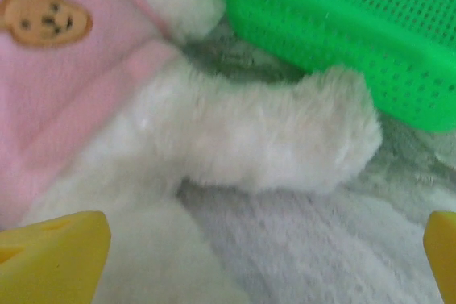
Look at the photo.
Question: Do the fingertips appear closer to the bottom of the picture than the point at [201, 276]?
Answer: No.

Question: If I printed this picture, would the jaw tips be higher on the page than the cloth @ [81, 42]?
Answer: No.

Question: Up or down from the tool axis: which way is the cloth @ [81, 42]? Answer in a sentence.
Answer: In gripper coordinates, pointing straight at the cloth @ [81, 42] requires the gripper to move up.

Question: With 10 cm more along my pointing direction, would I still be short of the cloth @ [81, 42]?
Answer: no

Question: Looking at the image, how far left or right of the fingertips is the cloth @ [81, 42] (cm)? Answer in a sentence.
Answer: The left/right gap between the gripper fingers and the cloth @ [81, 42] measures 8 cm to the left.

